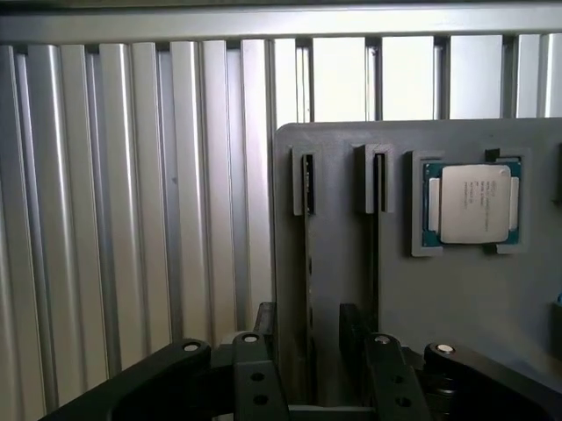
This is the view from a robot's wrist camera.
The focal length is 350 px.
Q1. Determine the distance from the spot at (301, 338) to the spot at (82, 231). (Unit: centimeters)
A1. 14.4

Q2. Say how far the spot at (257, 347) is from the spot at (351, 231). (Unit: centimeters)
A2. 11.1

Q3. Depth check: is the spot at (257, 347) in front of the spot at (340, 160) from the camera's point of view? Answer yes or no.
A3. Yes

Q4. What's the camera's distance to the spot at (301, 338) in centimeters?
A4. 20.4

Q5. What's the range from the camera to the spot at (351, 231) in centimeters?
A5. 19.7

Q6. camera to the spot at (286, 344) distance pls
(Unit: centimeters)
A6. 20.4

Q7. Which object, the spot at (375, 359) or the spot at (82, 231), has more distance to the camera?
A7. spot at (82, 231)

Q8. distance the spot at (375, 359) and the spot at (286, 344)
(Unit: centimeters)
A8. 11.9

